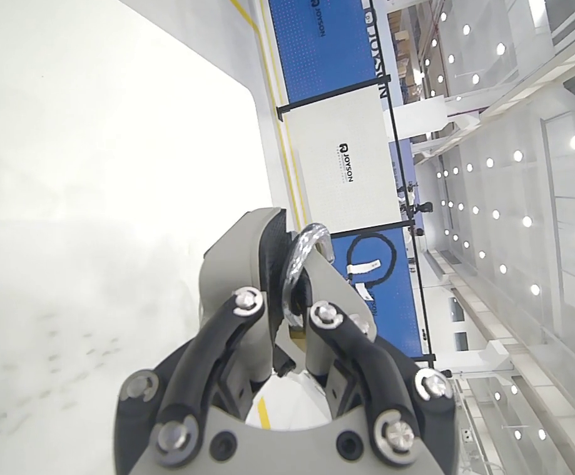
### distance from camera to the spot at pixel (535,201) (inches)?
185 in.

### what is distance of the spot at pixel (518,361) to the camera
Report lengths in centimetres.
516 cm.

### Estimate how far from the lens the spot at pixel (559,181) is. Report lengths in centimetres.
419 cm.

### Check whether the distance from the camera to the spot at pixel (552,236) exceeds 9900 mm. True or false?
False.

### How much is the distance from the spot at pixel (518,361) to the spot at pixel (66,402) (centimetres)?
693 cm.

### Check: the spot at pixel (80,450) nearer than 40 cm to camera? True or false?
True.

